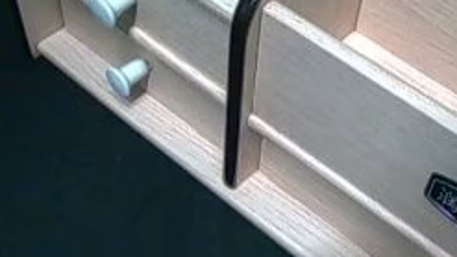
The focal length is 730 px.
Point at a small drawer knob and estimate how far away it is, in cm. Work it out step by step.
Position in the image: (110, 6)
Edges: (90, 14), (136, 0)
Apparent size = sqrt((136 - 90)^2 + (14 - 0)^2) = 48 px
Real size ≈ 1.7 cm
Depth = focal length * real size / apparent size = 730 * 1.7 / 48 = 25.9 cm
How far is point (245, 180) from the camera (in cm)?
26.6
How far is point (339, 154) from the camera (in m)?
0.218
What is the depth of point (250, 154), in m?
0.255
